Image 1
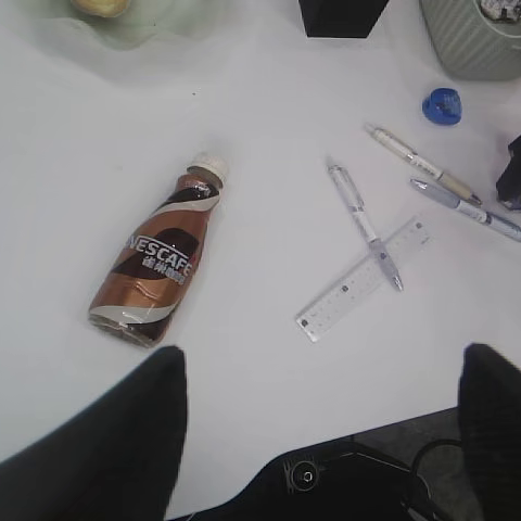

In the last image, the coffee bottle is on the left.
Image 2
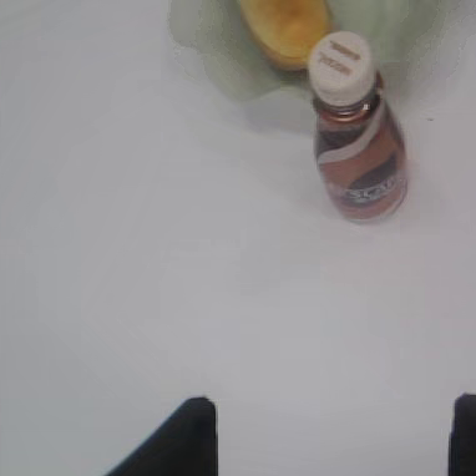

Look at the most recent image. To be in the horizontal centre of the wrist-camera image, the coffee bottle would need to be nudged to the left.
